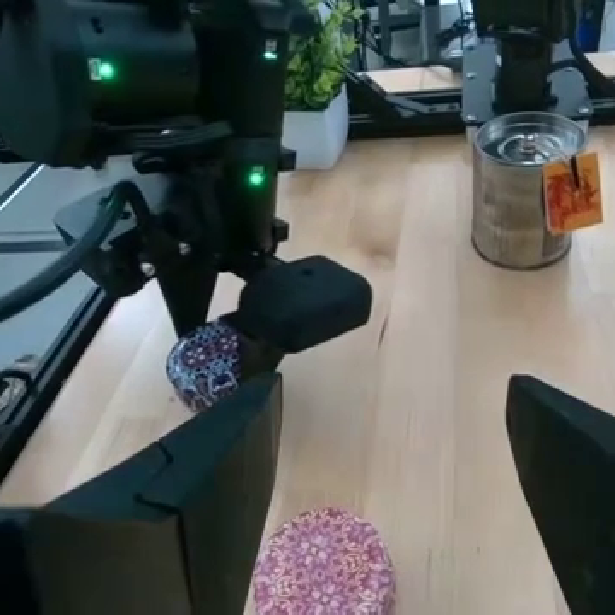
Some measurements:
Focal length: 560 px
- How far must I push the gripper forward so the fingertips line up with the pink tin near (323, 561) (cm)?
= 9.2
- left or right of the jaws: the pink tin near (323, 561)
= left
